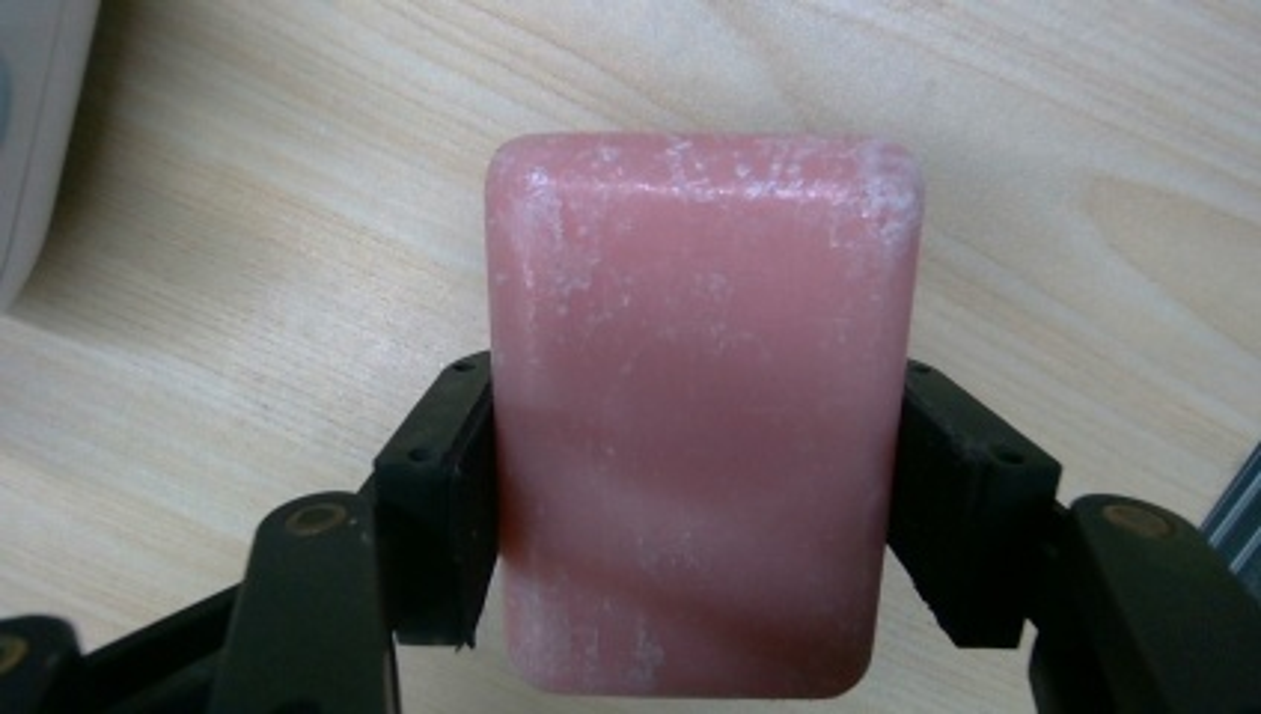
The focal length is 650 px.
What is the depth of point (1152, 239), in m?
0.126
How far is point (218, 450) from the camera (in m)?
0.149
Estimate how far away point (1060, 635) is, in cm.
6.5
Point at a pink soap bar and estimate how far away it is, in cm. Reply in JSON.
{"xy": [703, 257], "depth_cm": 6.5}
